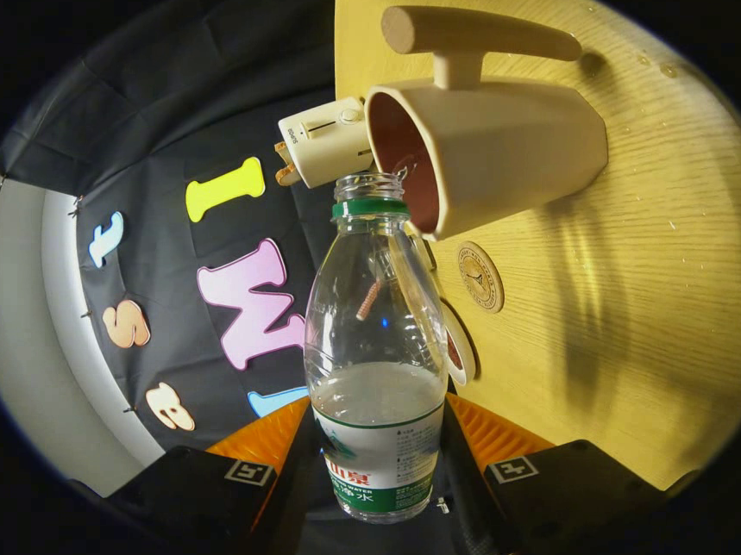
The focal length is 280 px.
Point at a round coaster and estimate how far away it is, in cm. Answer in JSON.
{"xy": [477, 267], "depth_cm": 33.1}
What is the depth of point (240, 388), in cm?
71.8
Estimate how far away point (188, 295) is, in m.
0.720
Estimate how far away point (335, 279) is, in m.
0.103
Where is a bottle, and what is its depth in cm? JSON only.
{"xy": [373, 358], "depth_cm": 9.8}
